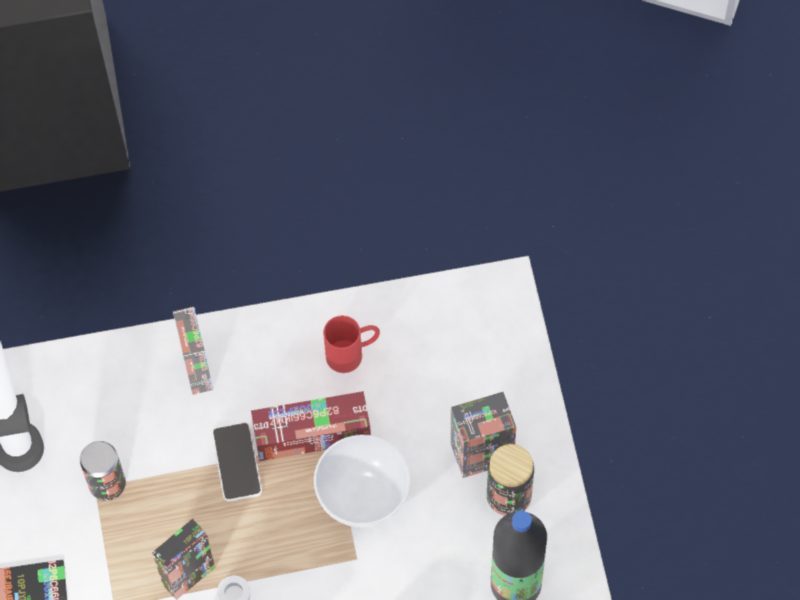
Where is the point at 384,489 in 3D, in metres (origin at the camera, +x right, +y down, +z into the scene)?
(-0.027, 0.329, 4.088)

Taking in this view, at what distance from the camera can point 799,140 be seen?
5402 millimetres

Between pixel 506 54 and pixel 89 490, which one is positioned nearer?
pixel 89 490

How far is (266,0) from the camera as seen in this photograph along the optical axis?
5.589 metres

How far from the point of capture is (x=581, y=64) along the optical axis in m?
5.499

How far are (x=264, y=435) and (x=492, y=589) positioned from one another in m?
0.473

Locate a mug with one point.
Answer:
[345, 343]

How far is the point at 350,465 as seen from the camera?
4.099 metres

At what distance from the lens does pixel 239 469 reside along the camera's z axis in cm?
410.5

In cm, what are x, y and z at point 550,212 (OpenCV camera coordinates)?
(34.1, -19.8, 532.9)

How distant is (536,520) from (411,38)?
200.5cm

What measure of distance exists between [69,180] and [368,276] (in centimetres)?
73.0

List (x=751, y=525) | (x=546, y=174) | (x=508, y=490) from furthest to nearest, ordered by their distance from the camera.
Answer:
1. (x=546, y=174)
2. (x=751, y=525)
3. (x=508, y=490)

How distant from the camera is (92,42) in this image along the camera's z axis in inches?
192.79

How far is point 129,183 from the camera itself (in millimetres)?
5378

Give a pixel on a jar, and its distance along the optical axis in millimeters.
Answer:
(510,479), 3936 millimeters

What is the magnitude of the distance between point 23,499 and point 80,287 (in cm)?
122.9

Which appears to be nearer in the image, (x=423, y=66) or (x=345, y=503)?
(x=345, y=503)

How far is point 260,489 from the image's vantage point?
4088 mm
